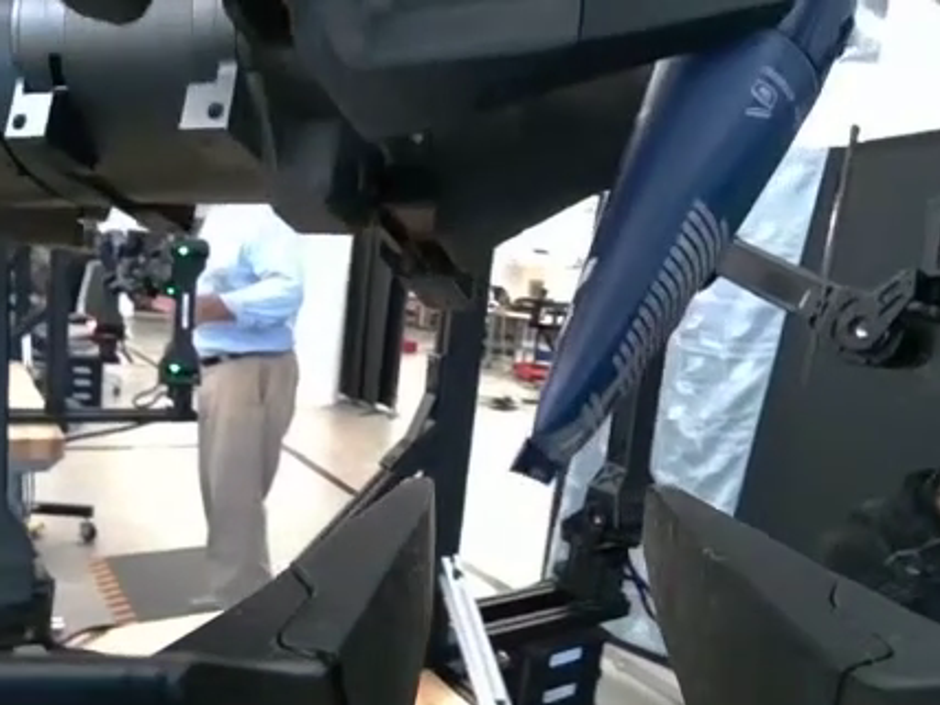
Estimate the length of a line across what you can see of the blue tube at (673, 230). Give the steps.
Real size ≈ 2.2 cm
Edge pixels: (609, 195), (719, 255)
Size in pixels = √((719 - 609)² + (255 - 195)²) = 125 px
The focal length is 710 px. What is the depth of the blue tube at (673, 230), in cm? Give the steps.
Depth = focal length · real size / size in pixels = 710 · 2.2 / 125 = 12.5 cm
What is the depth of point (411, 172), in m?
0.176
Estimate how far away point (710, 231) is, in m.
0.121
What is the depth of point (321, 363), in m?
5.040
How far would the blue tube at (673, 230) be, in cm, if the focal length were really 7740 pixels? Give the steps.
Depth = focal length · real size / size in pixels = 7740 · 2.2 / 125 = 136.2 cm
